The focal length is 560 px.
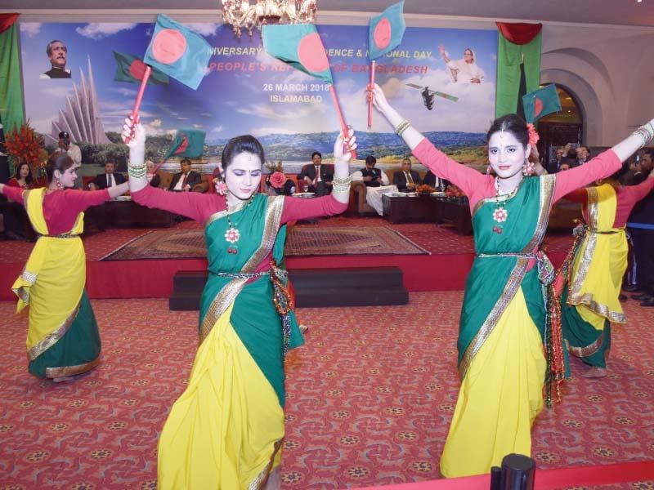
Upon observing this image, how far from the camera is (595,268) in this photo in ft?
11.6

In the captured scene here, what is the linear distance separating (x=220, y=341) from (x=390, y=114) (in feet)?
3.45

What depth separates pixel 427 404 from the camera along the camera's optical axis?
10.0 feet

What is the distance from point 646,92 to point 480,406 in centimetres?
1116

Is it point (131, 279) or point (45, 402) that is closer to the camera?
point (45, 402)

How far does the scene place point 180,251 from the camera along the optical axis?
6082 millimetres

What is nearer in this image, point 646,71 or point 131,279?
point 131,279

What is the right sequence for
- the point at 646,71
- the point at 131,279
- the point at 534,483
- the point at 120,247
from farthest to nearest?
the point at 646,71
the point at 120,247
the point at 131,279
the point at 534,483

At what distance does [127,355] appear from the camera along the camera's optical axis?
3.84 m

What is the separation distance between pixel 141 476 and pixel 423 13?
9.53 m

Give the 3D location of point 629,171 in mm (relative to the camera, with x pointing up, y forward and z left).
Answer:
(708, 5348, -2892)

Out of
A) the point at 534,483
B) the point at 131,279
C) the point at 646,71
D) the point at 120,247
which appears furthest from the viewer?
the point at 646,71

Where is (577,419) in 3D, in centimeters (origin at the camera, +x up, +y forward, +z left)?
(-90, 287, -129)

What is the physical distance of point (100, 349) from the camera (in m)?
3.69

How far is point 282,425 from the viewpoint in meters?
2.05

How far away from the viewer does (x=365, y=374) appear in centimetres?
348

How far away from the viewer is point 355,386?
3.29m

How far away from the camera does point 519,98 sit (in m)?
10.5

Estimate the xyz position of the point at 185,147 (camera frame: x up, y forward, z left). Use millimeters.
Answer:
(446, 2551, 648)

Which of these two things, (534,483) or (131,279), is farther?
(131,279)

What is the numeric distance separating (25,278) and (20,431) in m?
0.93

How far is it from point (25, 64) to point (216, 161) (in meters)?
3.51

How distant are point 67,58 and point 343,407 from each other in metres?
8.85
